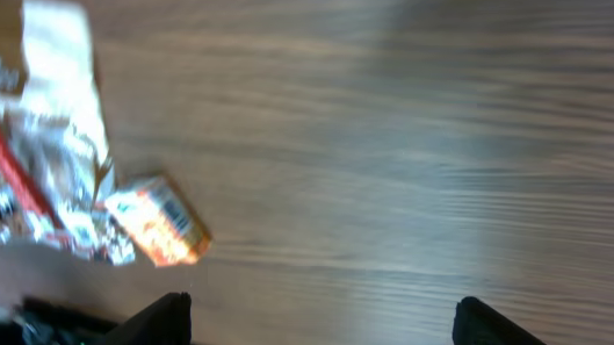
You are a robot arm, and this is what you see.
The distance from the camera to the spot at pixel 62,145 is thirty-one centimetres.
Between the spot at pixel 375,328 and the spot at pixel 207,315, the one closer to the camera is the spot at pixel 375,328.
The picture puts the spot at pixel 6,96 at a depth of twenty-eight centimetres.
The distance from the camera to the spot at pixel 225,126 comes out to twenty-five centimetres.
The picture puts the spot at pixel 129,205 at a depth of thirty centimetres.
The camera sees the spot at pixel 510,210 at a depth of twenty-one centimetres.
